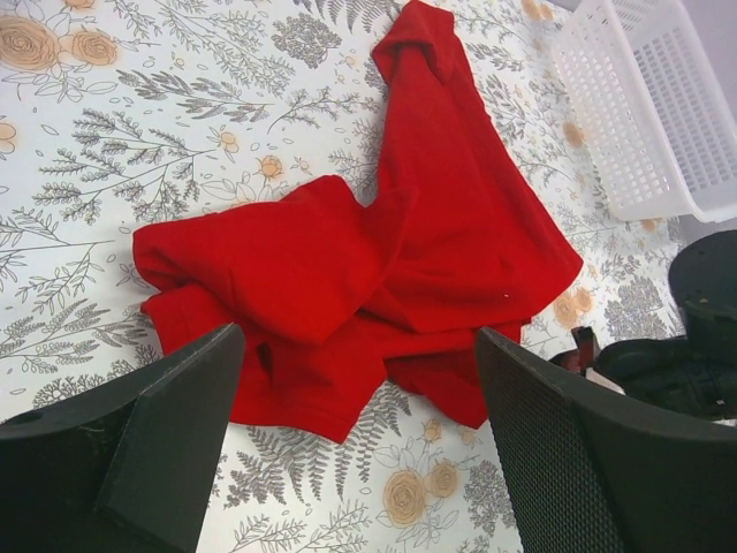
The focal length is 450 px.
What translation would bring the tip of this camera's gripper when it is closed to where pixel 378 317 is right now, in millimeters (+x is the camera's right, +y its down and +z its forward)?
(16, 10, 192)

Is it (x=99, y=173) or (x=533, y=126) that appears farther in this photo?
(x=533, y=126)

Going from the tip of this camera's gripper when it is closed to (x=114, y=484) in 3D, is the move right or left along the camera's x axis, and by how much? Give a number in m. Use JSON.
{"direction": "left", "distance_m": 0.039}

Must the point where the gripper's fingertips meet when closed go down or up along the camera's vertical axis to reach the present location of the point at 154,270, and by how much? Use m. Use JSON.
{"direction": "up", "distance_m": 0.024}

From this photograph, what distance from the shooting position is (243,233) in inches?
11.07

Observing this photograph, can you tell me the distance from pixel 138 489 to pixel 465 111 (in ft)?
1.613

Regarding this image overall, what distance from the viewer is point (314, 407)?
0.945 ft

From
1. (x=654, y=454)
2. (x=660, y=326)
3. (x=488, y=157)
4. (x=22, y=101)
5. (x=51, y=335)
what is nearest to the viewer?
(x=654, y=454)

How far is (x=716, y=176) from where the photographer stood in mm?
681

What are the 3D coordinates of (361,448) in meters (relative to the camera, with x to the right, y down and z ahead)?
(0.001, 0.125, 0.337)

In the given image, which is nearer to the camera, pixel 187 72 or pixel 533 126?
pixel 187 72

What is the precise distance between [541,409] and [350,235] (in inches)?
9.87

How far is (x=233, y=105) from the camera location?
355 millimetres

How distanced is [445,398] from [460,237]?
145mm

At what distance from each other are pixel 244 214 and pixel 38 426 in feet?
0.769

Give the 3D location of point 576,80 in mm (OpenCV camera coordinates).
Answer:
(297, -274, 612)

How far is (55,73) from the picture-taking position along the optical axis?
292 mm

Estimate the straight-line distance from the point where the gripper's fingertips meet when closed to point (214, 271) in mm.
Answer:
141

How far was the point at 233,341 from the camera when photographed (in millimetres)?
142

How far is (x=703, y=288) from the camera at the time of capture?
0.230 metres

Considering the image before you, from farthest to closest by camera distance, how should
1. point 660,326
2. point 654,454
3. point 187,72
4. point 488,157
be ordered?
point 660,326 > point 488,157 > point 187,72 > point 654,454

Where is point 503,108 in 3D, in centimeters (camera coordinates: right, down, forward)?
(17.6, -21.0, 54.8)

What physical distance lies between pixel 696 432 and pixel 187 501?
0.102 meters

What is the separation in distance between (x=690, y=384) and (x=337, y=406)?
0.708 feet

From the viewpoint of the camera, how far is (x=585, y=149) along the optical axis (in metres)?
0.629

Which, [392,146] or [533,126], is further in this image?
[533,126]

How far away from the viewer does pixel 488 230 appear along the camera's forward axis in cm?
45.0
